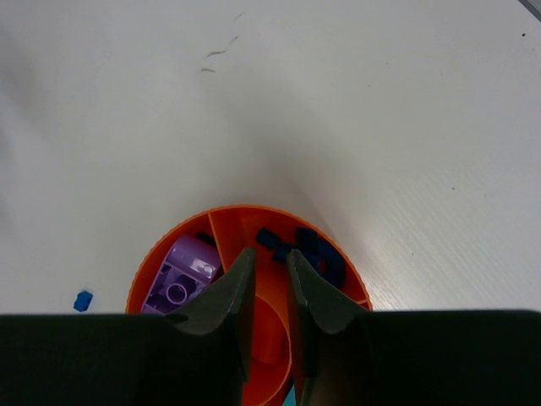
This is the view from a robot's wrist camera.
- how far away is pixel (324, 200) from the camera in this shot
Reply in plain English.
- The distance between the lens and pixel (324, 200) is 28.0 centimetres.
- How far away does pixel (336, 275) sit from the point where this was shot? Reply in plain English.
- The camera sees pixel (336, 275) at a depth of 22.0 centimetres.
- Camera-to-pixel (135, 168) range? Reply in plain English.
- The estimated depth of pixel (135, 168) from the camera is 30.7 centimetres.
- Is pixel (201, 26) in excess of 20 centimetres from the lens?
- yes
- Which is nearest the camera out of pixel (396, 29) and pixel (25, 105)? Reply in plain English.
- Weighing pixel (396, 29) against pixel (25, 105) for camera distance, the nearer is pixel (396, 29).
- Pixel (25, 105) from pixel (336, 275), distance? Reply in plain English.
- Pixel (25, 105) and pixel (336, 275) are 34.4 centimetres apart.
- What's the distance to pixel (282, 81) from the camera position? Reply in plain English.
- The range from the camera to pixel (282, 81) is 29.1 centimetres.
